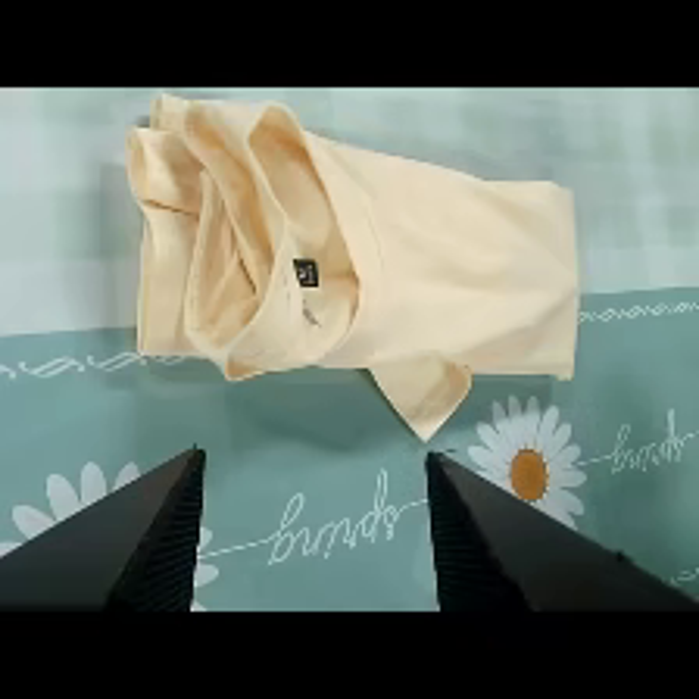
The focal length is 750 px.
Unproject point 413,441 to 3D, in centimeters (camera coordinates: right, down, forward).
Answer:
(5.9, 5.4, 50.4)

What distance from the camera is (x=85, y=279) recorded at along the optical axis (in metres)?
0.409

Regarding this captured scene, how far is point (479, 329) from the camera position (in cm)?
48.1

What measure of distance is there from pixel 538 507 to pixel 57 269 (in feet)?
1.217

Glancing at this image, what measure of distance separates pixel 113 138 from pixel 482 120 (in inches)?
11.78

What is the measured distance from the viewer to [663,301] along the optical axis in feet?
2.211

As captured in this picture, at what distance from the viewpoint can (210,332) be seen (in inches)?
15.83

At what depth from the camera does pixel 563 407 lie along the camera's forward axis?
58.4 centimetres

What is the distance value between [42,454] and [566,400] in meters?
0.391

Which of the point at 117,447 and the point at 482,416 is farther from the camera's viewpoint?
the point at 482,416

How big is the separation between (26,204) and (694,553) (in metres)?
0.582

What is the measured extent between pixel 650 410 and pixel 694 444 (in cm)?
6.2

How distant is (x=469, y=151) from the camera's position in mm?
578

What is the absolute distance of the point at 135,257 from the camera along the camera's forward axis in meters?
0.426

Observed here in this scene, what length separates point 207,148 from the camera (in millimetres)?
404

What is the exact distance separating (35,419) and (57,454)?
0.82 inches

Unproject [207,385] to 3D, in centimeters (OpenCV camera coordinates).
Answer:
(-6.8, 1.4, 43.5)

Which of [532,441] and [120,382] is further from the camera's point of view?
[532,441]

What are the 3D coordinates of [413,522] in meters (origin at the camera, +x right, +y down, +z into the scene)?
(0.058, 0.106, 0.493)

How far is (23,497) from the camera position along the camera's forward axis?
14.77 inches

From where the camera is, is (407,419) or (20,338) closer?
(20,338)
